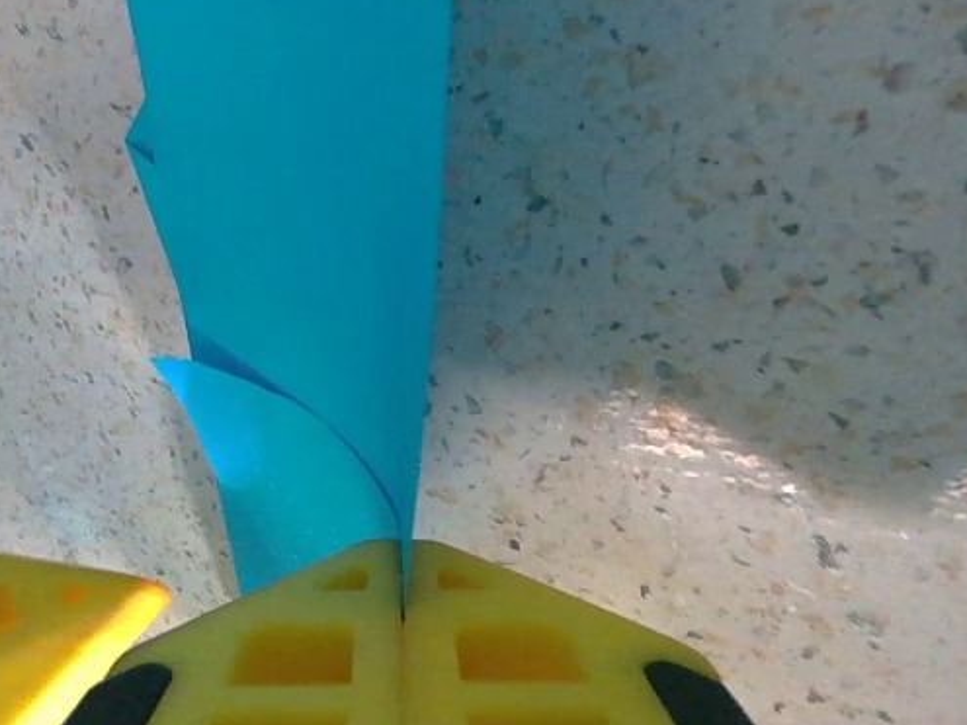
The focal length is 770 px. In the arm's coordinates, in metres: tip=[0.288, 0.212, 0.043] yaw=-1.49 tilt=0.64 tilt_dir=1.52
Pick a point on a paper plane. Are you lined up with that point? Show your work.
Paper plane: at (294, 114)
Going straight down, the gripper lands at: (535, 452)
Gap right in the image ≈ -0.043 m
Gap up in the image ≈ 0.049 m
Image right, in the arm's axes = (cos(yaw), sin(yaw)) = (cos(-1.49), sin(-1.49)) = (0.081, -0.997)
Image up, in the arm's axes = (-sin(yaw), cos(yaw)) = (0.997, 0.081)
Move = gap right * image right + gap up * image up = -0.043 * (0.081, -0.997) + 0.049 * (0.997, 0.081) = (0.045, 0.047) m
New position = tip + move = (0.288, 0.212) + (0.045, 0.047) = (0.333, 0.259) m
Distance to move = sqrt(0.045^2 + 0.047^2) = 0.065 m
Lined up (within 0.02 m)? 0.065 >= 0.02, so no
